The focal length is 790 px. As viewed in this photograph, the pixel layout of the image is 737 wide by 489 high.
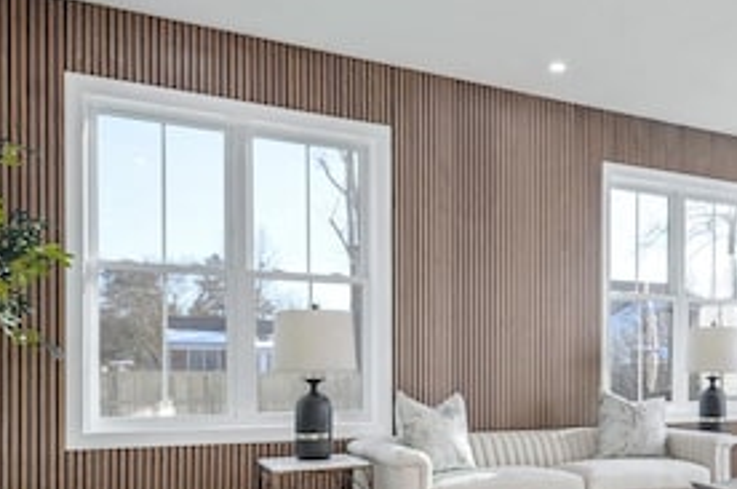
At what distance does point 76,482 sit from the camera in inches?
167

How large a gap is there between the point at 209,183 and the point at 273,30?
91cm

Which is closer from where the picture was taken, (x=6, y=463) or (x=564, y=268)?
(x=6, y=463)

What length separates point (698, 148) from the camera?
5.94m

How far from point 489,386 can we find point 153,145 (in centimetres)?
239

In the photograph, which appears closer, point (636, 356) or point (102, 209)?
point (102, 209)

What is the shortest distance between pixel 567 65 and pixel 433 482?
2646 millimetres

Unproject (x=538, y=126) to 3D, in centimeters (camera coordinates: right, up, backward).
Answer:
(118, 79, -548)

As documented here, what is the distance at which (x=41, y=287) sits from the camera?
4.37m

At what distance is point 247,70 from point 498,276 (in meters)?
1.90

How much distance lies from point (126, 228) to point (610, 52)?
2.87m

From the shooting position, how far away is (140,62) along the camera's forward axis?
470cm

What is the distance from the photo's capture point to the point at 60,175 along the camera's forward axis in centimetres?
449

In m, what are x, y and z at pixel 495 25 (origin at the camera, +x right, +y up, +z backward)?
(0.71, 1.16, -4.47)

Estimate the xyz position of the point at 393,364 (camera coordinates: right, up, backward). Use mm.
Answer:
(168, -739, -4870)

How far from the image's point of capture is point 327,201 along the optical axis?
16.6 ft

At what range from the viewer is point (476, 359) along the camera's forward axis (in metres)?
5.06

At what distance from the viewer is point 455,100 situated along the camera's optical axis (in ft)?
17.3

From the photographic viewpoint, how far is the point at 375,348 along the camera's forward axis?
192 inches

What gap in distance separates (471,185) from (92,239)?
2.20 meters

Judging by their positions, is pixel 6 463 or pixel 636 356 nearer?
pixel 6 463
